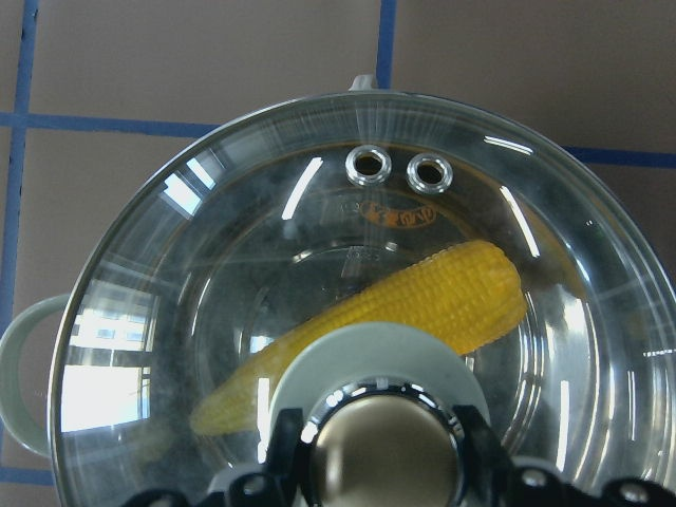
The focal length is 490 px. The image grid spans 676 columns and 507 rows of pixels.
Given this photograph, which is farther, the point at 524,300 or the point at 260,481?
the point at 524,300

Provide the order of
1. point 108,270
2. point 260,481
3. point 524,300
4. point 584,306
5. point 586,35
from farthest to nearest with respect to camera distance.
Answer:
1. point 586,35
2. point 524,300
3. point 584,306
4. point 108,270
5. point 260,481

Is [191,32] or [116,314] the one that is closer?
[116,314]

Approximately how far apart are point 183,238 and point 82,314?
48mm

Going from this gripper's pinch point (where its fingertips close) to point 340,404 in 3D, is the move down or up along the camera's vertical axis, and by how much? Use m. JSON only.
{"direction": "up", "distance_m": 0.020}

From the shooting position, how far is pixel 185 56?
32.9cm

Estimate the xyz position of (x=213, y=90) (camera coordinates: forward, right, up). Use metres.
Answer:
(0.329, -0.088, 0.108)

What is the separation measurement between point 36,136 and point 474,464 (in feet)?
1.119

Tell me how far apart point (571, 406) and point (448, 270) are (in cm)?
7.9

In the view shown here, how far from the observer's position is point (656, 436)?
0.627 feet

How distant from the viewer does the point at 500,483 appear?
11.4 centimetres

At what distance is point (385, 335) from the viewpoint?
0.148 meters

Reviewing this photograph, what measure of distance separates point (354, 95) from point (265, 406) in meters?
0.138

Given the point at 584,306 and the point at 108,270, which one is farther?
the point at 584,306

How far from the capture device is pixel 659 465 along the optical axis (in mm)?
189

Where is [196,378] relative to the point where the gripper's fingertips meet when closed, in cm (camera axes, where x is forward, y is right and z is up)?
(5.3, -7.5, 0.4)

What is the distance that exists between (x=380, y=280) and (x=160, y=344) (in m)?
0.103

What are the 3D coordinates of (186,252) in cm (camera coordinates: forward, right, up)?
(20.0, -6.5, -0.1)

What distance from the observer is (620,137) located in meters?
0.326

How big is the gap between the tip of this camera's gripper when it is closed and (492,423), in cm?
9.1

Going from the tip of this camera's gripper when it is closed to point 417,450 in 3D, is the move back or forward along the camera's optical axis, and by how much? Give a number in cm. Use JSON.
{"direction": "back", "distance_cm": 3.5}

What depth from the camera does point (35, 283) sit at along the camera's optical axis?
32.5 cm

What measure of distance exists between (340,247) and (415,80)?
156 mm

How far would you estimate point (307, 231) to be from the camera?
0.223 metres

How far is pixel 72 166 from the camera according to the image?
32.8 cm

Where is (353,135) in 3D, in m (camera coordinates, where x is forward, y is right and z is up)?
(0.194, 0.004, 0.045)

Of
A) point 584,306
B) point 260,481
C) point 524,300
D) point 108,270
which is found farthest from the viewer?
point 524,300
